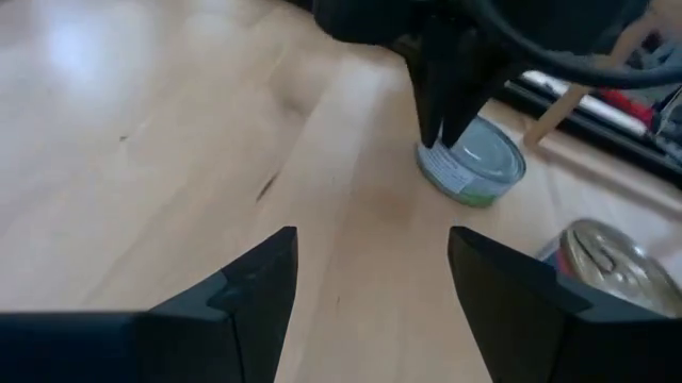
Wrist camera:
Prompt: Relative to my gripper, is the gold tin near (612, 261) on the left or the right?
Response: For the gold tin near (612, 261), it's right.

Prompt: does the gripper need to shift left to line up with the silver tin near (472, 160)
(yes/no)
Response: no

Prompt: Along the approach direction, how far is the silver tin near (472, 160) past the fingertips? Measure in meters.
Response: 0.157 m forward.

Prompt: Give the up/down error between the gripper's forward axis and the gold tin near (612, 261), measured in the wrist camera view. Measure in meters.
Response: Move 0.063 m down.

